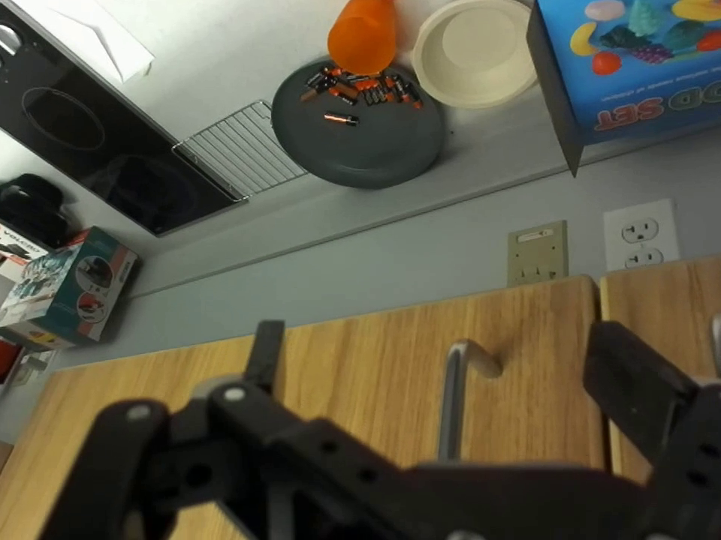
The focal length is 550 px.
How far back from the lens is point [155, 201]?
Approx. 43.5 in

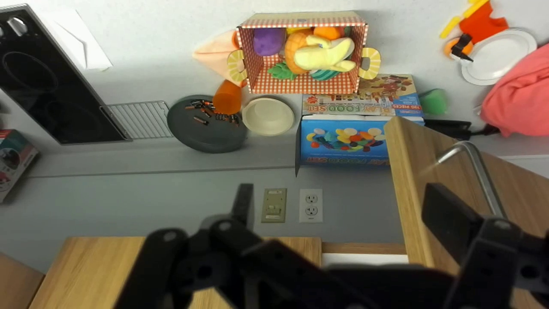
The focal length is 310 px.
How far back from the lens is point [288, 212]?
Approx. 36.7 in

